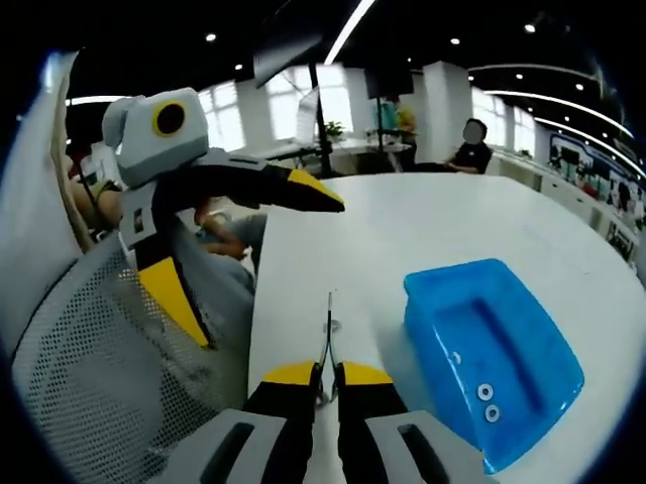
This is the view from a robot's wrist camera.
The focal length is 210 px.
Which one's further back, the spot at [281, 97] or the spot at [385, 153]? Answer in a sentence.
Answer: Between the spot at [281, 97] and the spot at [385, 153], the more distant from the lens is the spot at [281, 97].
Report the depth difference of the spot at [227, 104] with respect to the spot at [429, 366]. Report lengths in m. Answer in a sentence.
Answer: How much farther the spot at [227, 104] is than the spot at [429, 366] from the camera: 2.95 m.
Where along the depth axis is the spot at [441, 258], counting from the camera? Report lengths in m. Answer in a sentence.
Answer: The spot at [441, 258] appears at a camera distance of 0.27 m.
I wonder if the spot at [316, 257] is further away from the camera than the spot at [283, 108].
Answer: no
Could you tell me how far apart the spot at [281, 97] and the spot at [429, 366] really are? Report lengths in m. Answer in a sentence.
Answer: The distance separating the spot at [281, 97] and the spot at [429, 366] is roughly 4.55 m.
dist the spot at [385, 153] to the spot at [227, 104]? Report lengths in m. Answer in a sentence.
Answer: As the crow flies, the spot at [385, 153] to the spot at [227, 104] is 3.38 m.
